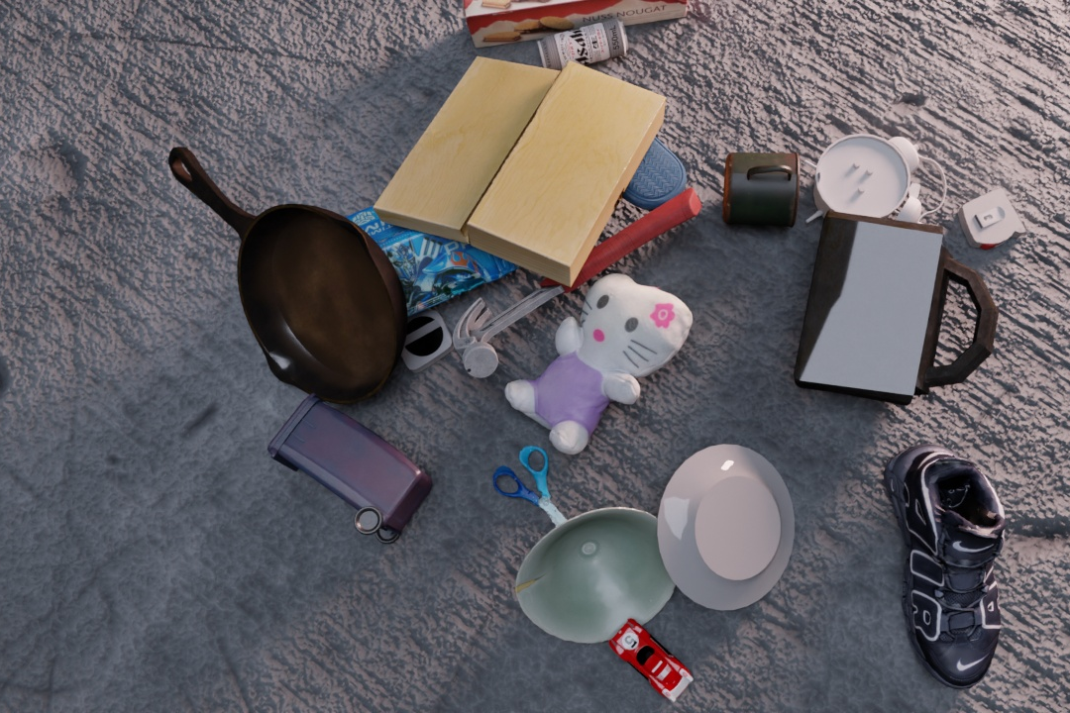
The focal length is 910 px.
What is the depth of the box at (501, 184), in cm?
102.1
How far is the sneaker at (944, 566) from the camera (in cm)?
90.9
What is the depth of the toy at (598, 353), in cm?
100.7
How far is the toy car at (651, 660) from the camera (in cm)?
95.9
